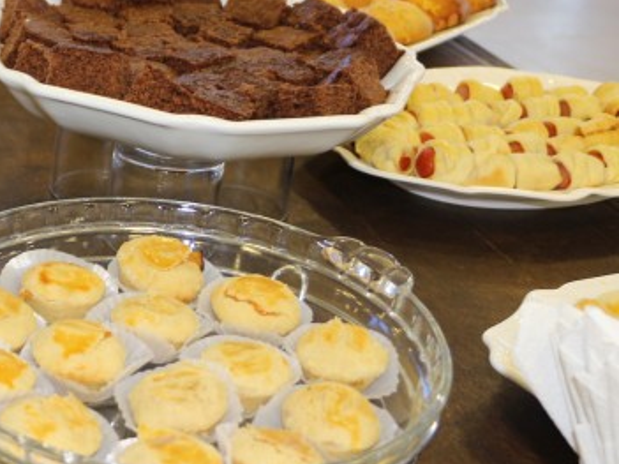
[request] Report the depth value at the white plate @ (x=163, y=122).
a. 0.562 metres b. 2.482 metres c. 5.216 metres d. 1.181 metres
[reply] d
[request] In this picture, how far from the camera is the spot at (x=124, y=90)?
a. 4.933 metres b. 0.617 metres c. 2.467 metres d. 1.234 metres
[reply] d
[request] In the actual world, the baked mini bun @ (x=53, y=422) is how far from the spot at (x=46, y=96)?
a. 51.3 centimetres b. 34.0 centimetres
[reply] b
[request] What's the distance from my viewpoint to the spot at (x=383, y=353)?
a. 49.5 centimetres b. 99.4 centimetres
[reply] b
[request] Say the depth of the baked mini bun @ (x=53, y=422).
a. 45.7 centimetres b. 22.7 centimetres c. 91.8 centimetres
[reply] c
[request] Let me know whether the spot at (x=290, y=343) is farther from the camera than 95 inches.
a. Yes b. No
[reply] b
